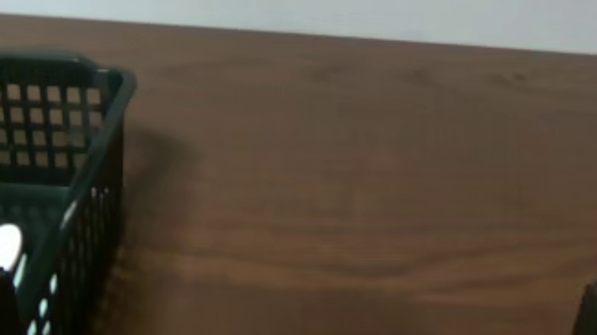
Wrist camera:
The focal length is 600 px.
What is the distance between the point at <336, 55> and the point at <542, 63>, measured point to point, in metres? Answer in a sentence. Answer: The direct distance between the point at <336, 55> and the point at <542, 63> works out to 0.207 metres.
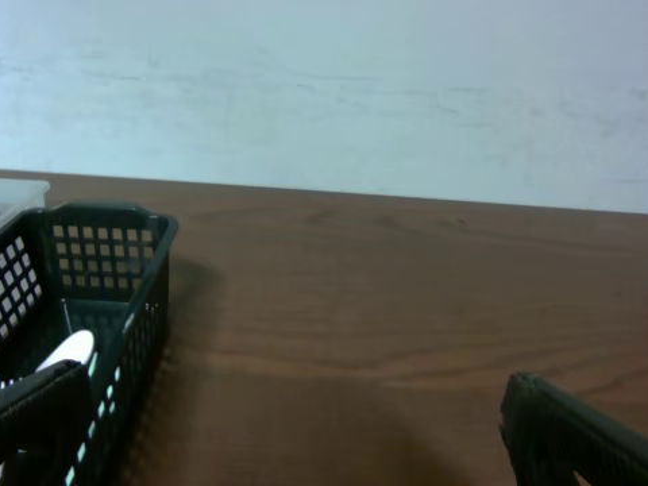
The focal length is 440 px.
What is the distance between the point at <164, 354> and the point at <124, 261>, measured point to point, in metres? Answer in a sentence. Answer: The direct distance between the point at <164, 354> and the point at <124, 261> works out to 0.085 metres.
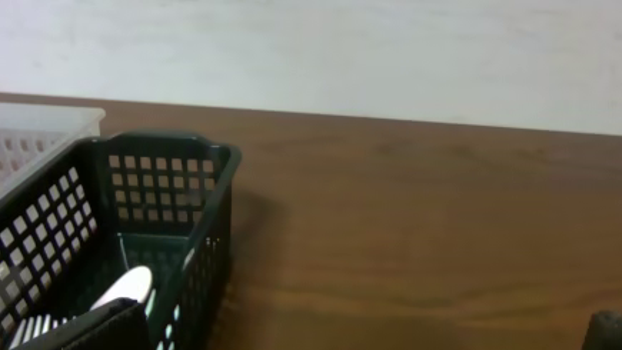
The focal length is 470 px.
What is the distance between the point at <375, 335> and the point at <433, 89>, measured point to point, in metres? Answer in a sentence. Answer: The direct distance between the point at <375, 335> and the point at <433, 89> works out to 0.353 metres.
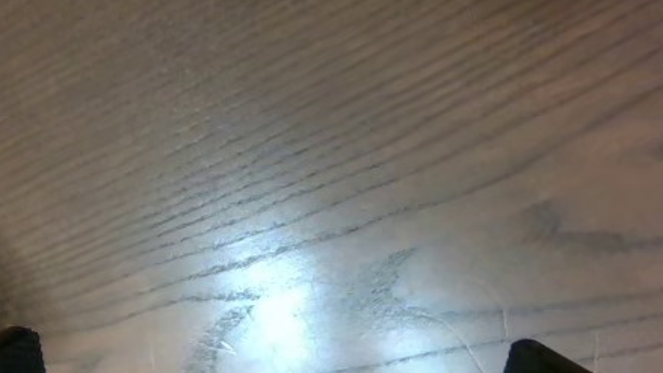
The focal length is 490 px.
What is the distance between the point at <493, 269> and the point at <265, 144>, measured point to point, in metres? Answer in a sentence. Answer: The direct distance between the point at <493, 269> and the point at <265, 144> works out to 0.111 metres.
